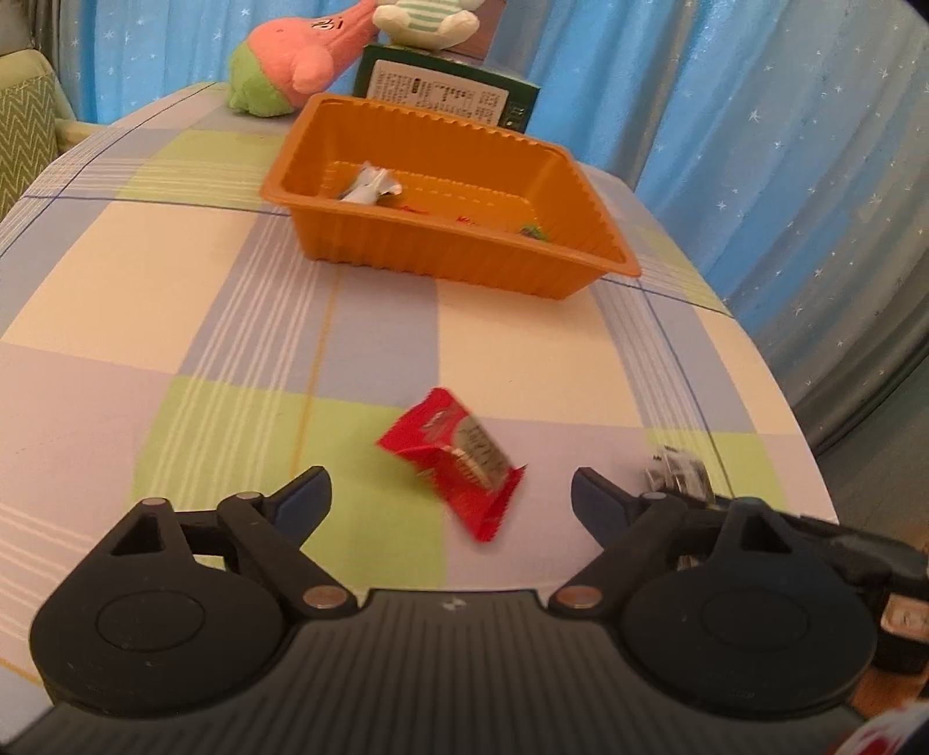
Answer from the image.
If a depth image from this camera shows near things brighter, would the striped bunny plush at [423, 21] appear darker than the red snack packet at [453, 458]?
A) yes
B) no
A
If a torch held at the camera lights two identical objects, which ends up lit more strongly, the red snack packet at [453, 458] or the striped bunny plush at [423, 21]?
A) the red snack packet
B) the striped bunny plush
A
